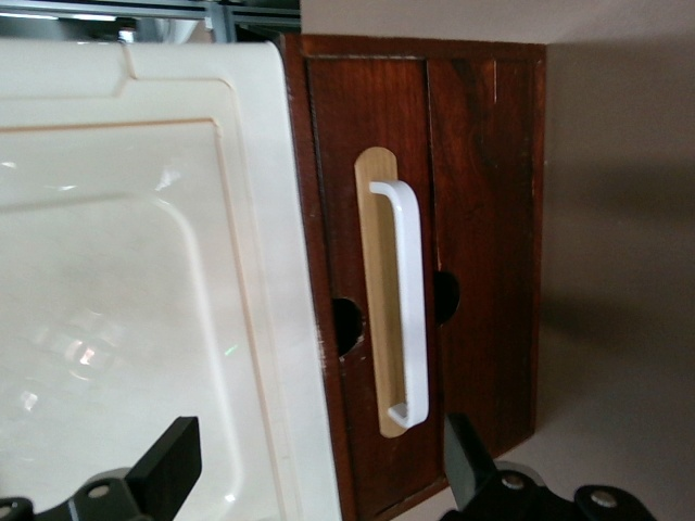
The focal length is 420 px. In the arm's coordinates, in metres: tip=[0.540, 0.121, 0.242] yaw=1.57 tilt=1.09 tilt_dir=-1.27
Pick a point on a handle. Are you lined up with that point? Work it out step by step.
Handle: at (408, 413)
Spot straight below the gripper: (665, 266)
Error right in the picture: about -0.056 m
Error up in the picture: about -0.094 m
Picture right, in the arm's axes = (cos(yaw), sin(yaw)) = (cos(1.57), sin(1.57)) = (0.001, 1.000)
Picture up, in the arm's axes = (-sin(yaw), cos(yaw)) = (-1.000, 0.001)
Move = error right * picture right + error up * picture up = -0.056 * (0.001, 1.000) + (-0.094) * (-1.000, 0.001) = (0.094, -0.056) m
Goal = tip + move = (0.540, 0.121) + (0.094, -0.056) = (0.634, 0.065) m
Distance to move = sqrt(0.094^2 + (-0.056)^2) = 0.109 m
Lined up (within 0.02 m)? 0.109 >= 0.02, so no
